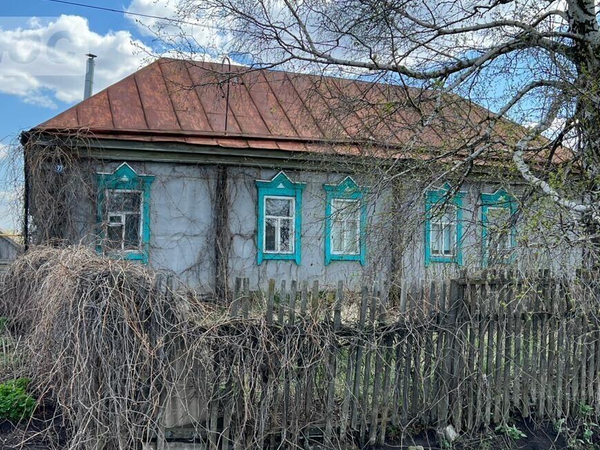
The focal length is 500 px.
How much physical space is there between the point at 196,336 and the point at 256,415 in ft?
2.58

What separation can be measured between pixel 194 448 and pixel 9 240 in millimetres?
16373

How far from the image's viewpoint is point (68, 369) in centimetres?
375

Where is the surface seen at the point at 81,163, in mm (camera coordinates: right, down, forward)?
(-4606, -1295, 10414)

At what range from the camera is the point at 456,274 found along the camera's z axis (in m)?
5.09

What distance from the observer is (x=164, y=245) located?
10.9 meters

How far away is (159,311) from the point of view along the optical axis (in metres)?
3.73

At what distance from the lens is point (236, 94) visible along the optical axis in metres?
12.6

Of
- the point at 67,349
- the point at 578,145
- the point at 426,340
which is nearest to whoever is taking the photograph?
the point at 67,349

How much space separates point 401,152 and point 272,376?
3.29m

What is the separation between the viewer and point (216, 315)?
3.92 metres

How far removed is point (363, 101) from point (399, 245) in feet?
6.38

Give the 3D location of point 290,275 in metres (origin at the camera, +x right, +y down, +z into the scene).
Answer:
(-0.24, 1.18, 11.56)

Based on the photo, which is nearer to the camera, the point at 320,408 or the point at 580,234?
the point at 320,408

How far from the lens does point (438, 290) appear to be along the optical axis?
467 centimetres

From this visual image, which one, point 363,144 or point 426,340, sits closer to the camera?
point 426,340

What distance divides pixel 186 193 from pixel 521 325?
26.2 ft

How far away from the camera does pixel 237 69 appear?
8.30 metres

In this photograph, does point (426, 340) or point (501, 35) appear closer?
point (426, 340)

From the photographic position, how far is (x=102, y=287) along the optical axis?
11.9ft

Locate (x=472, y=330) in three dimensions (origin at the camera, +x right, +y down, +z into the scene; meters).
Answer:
(1.54, 0.95, 4.54)

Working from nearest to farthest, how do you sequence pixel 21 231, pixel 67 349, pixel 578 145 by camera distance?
1. pixel 67 349
2. pixel 578 145
3. pixel 21 231

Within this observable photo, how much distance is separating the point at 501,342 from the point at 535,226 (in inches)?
43.5
